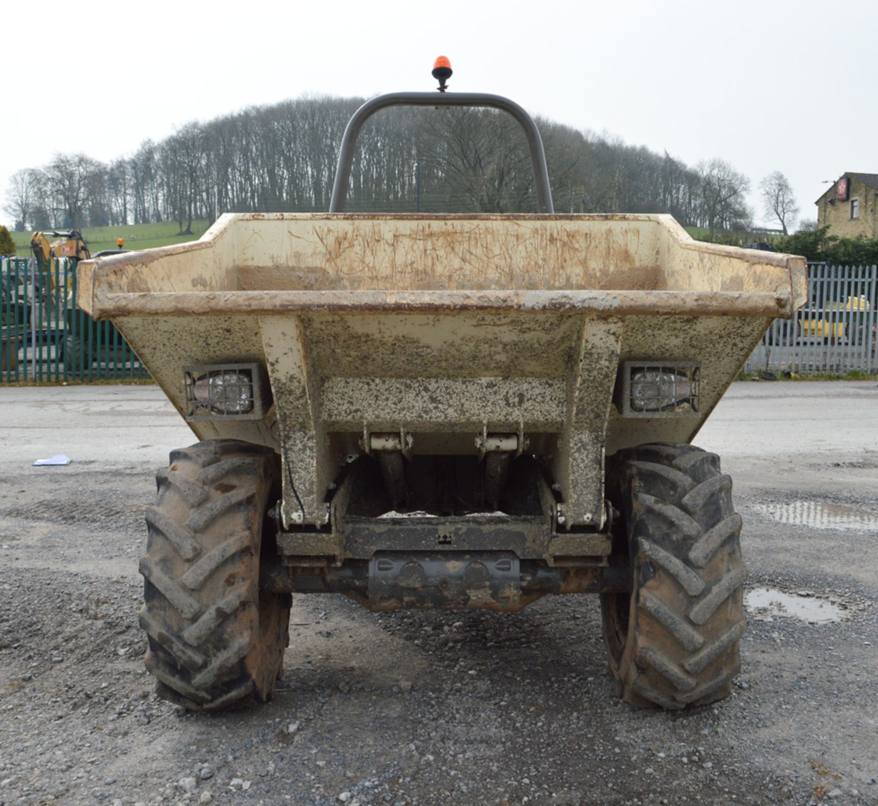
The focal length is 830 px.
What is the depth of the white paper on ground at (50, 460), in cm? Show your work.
Edges: (33, 462), (71, 461)
True size ≈ 31.6 cm
Size in pixels = √((71 - 33)² + (462 - 461)²) = 38 px
Depth = focal length · true size / size in pixels = 830 · 31.6 / 38 = 690.2 cm
